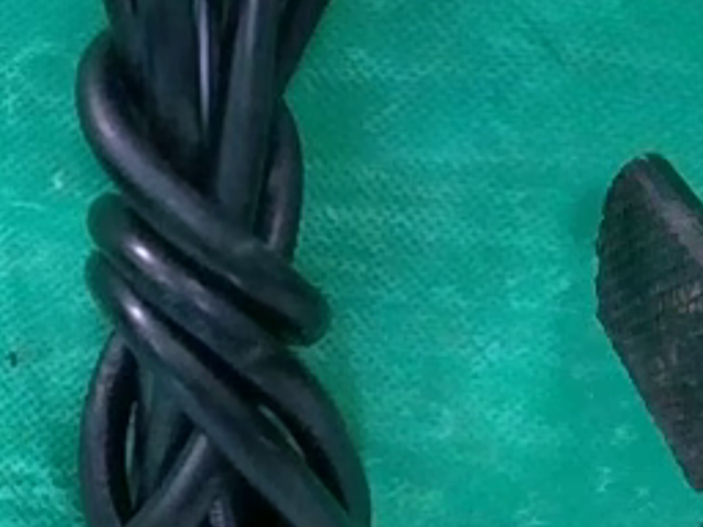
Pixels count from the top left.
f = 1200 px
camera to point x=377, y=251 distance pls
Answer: Around 18cm
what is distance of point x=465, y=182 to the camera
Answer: Around 17cm
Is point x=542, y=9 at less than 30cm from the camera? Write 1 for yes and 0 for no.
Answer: 1
